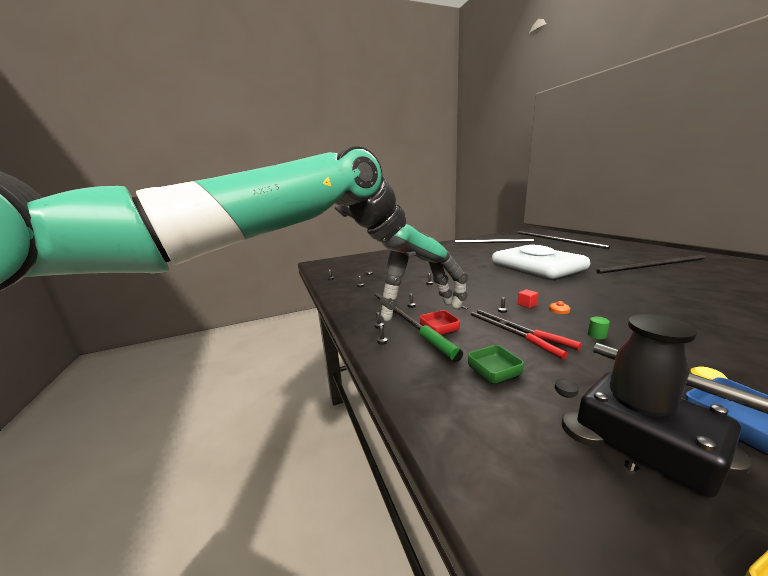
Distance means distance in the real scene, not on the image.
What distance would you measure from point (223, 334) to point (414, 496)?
7.657 feet

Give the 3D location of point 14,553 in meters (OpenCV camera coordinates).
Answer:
(-1.174, 0.843, 0.959)

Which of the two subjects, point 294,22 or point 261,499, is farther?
point 294,22

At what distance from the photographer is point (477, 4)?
2235 millimetres

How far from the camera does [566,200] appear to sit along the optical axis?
1.642m

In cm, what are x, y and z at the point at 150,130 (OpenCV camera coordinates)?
(-149.3, -100.7, 193.2)

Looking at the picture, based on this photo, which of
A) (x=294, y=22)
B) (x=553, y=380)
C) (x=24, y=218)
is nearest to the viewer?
(x=24, y=218)

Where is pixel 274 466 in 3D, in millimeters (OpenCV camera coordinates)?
(-435, 709, 1200)

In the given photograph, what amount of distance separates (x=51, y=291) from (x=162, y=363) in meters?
0.869

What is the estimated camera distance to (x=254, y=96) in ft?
6.832

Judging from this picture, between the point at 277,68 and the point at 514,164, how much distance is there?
5.882 ft

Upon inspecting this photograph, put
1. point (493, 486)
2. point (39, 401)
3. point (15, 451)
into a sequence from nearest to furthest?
point (493, 486), point (15, 451), point (39, 401)

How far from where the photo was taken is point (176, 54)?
6.146ft

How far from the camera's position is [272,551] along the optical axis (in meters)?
0.921

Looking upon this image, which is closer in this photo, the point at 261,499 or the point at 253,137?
the point at 261,499

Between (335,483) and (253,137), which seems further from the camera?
(253,137)

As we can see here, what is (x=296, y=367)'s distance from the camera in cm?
184.3

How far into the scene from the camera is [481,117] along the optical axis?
2402mm

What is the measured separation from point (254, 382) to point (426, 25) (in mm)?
2874

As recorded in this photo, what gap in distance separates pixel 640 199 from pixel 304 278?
1481 millimetres

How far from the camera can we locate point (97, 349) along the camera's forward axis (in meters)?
2.173

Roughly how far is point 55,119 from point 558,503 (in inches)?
110.97

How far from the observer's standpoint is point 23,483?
119.7 cm
